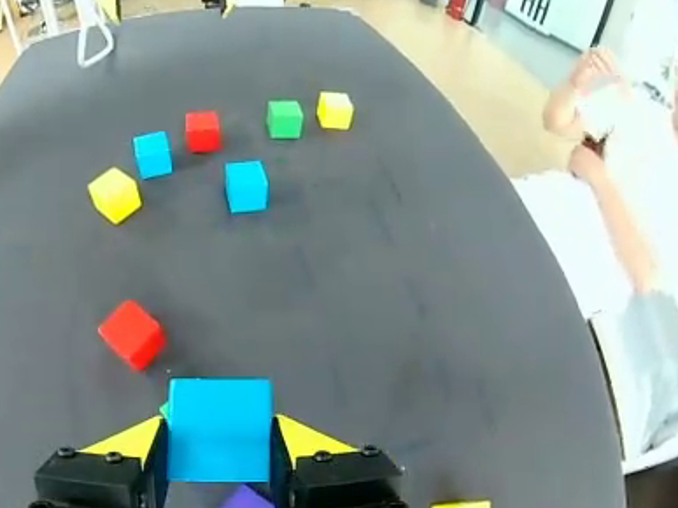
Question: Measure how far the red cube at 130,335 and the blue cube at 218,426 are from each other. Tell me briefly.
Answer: Around 5.5 inches, point to point.

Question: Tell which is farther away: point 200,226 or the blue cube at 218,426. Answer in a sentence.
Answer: Point 200,226 is more distant.

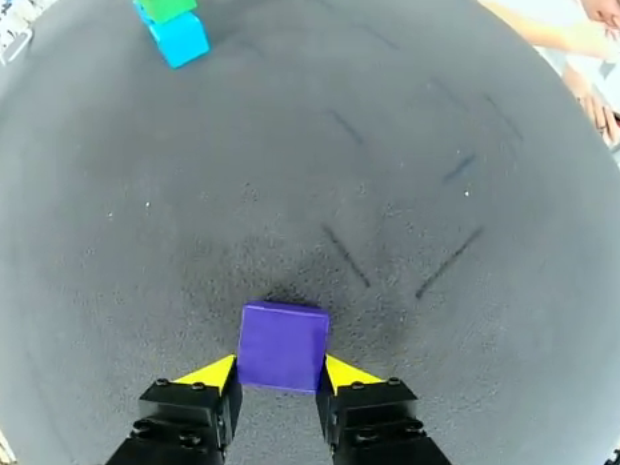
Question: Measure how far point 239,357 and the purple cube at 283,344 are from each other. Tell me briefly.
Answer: Around 0.6 inches, point to point.

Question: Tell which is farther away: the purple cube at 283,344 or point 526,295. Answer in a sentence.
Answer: Point 526,295 is more distant.

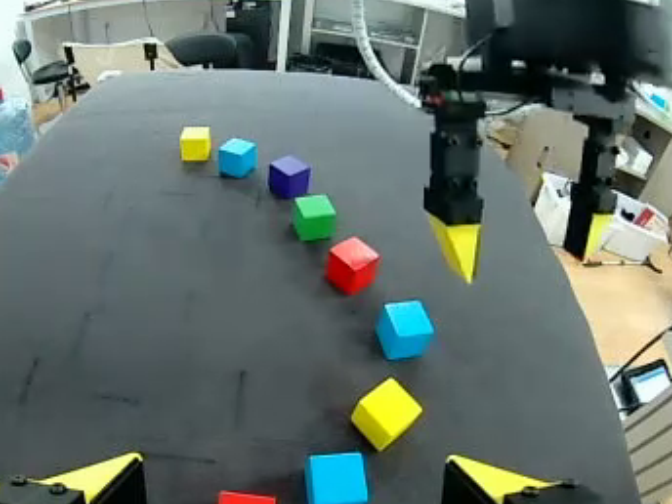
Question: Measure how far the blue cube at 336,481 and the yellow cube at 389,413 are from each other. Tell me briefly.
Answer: Around 2.2 inches, point to point.

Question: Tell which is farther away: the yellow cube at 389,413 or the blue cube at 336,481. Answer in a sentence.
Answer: The yellow cube is more distant.

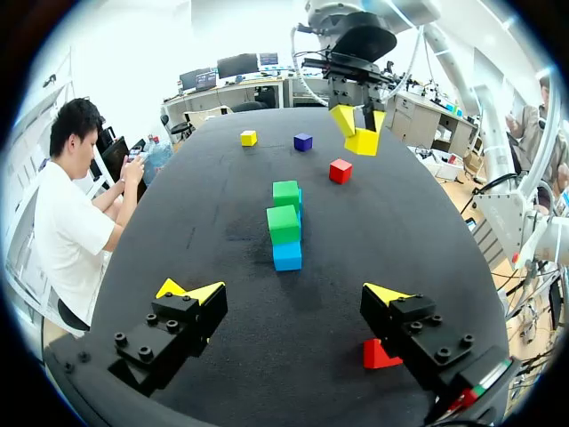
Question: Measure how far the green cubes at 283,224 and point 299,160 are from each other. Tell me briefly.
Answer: Around 9.1 inches, point to point.

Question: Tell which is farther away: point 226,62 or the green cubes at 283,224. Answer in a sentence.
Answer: Point 226,62 is more distant.

